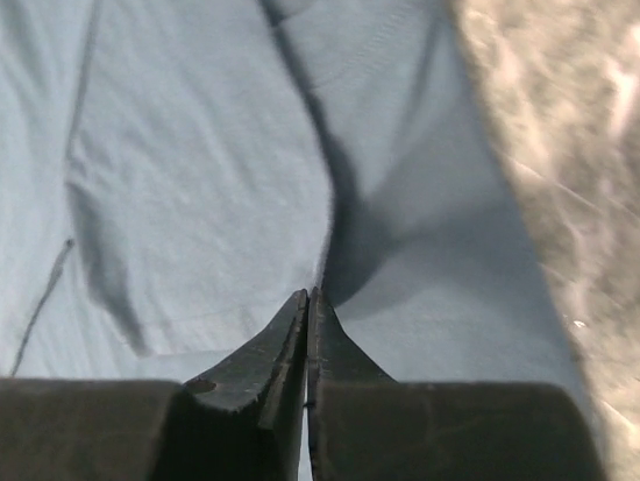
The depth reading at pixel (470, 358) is 0.160 meters.
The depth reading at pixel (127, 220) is 0.266 meters.
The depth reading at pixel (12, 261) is 0.405 meters.
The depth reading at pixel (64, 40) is 0.245 meters.
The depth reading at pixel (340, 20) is 0.151 meters.
